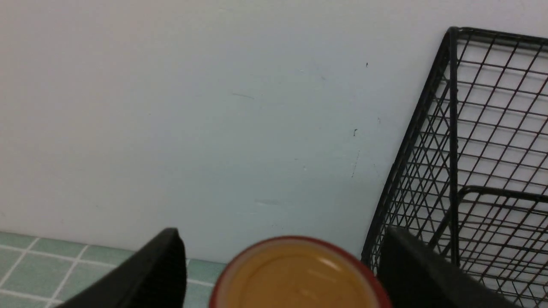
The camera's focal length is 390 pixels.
What is the distance between the camera and the spot at pixel (x=107, y=200)? (in cm) Leave out the unit. 35.7
What's the depth to the spot at pixel (x=49, y=190)? (in cm) Leave out the unit. 35.9
I want to know how far the spot at pixel (x=239, y=161) is from the camera. (in cm) Leave out the unit. 30.7
What depth does the camera see the spot at pixel (x=424, y=81) at? (in cm) Leave out the unit. 24.5
What depth does the camera see the spot at pixel (x=510, y=145) at? (in cm) Leave out the unit. 26.7
I'd like the distance from the camera to the spot at pixel (x=282, y=124). (in cm) Leave out the unit. 28.1
Compute the depth of the spot at pixel (x=303, y=64) in camera coordinates. (in cm) Leave out the unit. 25.1
In three-dimensional space, how far apart are the spot at pixel (x=239, y=161) and the spot at pixel (x=282, y=124)? (in cm) Leave out the unit. 5.0
